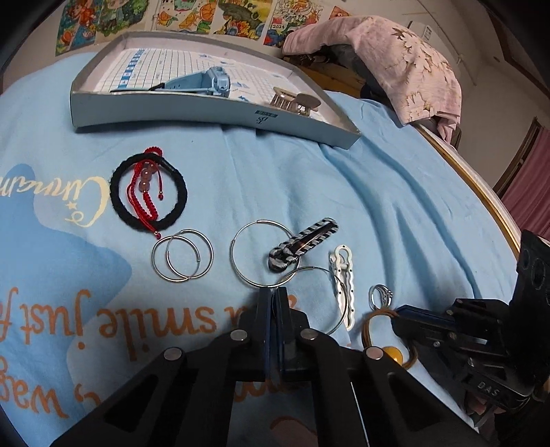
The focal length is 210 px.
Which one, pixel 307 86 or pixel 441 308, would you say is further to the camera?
pixel 307 86

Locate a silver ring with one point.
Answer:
[384,296]

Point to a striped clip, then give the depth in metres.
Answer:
(303, 243), 0.132 metres

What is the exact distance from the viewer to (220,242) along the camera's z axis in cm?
11.8

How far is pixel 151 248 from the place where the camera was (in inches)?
3.97

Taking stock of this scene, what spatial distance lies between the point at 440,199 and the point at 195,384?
0.320 m

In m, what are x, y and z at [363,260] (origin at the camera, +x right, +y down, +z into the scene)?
(0.068, 0.015, 0.145)

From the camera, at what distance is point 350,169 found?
0.724 feet

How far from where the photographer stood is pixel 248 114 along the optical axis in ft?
0.554

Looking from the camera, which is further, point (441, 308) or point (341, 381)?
point (441, 308)

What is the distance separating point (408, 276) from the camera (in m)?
0.147

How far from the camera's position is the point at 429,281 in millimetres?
149

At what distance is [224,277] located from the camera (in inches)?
4.28

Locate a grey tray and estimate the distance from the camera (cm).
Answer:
(213,113), 15.4 cm

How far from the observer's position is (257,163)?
0.564ft

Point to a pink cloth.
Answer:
[395, 61]

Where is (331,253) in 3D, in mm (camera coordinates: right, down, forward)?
(40, 9, 137)

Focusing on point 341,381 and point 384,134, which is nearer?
point 341,381

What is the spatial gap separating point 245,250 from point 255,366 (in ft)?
0.227

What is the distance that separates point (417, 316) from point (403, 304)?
0.020 m

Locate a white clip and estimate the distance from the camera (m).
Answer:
(344, 279), 0.129 m

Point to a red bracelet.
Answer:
[145,196]

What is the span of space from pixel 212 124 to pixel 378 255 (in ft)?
0.623
